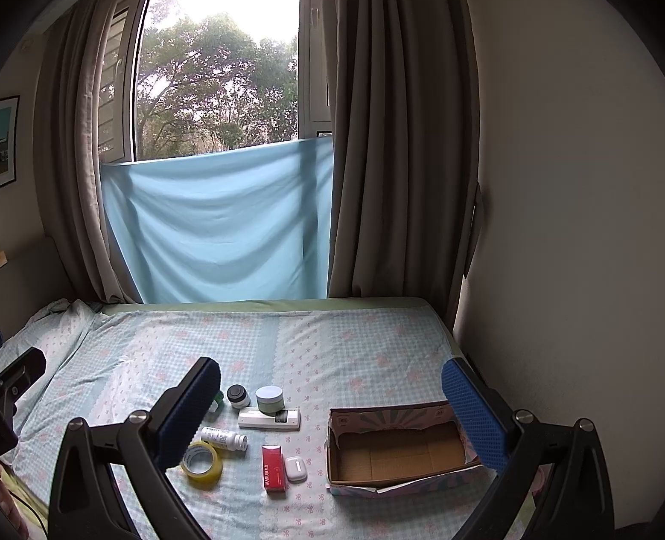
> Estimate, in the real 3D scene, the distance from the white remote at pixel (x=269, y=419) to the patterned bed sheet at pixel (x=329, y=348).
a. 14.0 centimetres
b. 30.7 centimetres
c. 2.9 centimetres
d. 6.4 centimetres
b.
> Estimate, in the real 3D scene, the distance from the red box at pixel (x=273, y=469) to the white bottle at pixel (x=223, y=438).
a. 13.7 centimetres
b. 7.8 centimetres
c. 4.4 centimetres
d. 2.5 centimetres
a.
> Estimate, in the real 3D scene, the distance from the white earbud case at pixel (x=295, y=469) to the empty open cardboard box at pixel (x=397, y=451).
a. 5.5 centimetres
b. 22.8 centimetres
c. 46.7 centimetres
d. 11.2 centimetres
b.
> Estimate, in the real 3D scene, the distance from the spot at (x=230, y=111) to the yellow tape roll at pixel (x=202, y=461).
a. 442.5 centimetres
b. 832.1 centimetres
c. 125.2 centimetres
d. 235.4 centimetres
c.
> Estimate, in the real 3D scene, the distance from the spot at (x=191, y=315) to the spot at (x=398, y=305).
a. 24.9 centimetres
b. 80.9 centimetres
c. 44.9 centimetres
b.
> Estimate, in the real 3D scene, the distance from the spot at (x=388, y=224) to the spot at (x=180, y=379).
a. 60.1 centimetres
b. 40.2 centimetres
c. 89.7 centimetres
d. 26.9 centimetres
c.
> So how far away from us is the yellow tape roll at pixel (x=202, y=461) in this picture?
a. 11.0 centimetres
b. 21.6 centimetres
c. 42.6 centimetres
c.
